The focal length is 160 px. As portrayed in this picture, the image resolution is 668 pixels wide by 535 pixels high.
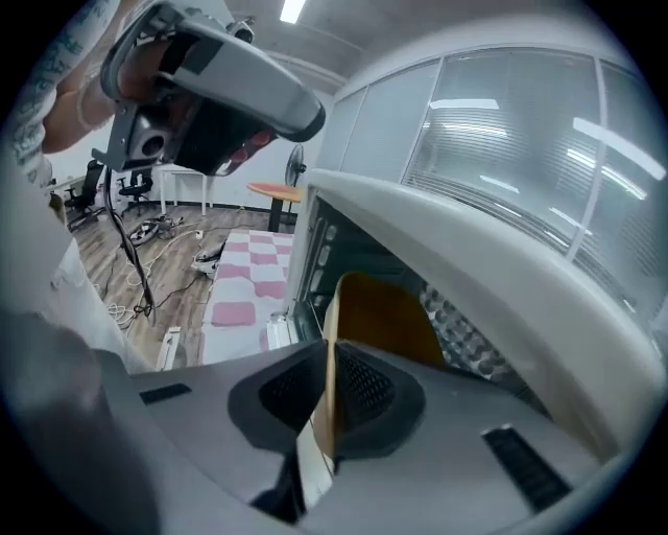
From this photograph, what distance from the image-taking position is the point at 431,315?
0.908ft

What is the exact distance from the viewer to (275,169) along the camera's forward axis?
2.56 metres

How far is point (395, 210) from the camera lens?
0.223 feet

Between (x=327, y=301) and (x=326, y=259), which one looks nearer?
(x=326, y=259)

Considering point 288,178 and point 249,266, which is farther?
point 288,178

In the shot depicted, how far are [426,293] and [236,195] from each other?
332.8cm

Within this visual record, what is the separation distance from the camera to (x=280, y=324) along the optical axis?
9.93 inches

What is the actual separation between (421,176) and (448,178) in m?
0.20

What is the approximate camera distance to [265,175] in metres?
2.55

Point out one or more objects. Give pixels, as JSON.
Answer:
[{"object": "brown food container", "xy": [381, 312]}]

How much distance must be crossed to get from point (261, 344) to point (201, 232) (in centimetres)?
220.0

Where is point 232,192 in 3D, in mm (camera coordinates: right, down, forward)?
(-1902, -1346, 2484)

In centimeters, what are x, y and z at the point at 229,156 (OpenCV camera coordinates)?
(-7.6, -7.9, 8.8)

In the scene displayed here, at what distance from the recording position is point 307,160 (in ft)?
8.62

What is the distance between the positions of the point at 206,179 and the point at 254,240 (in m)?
2.61

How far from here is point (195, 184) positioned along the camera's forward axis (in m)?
2.06

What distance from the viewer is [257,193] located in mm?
2684

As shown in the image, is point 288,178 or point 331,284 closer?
point 331,284
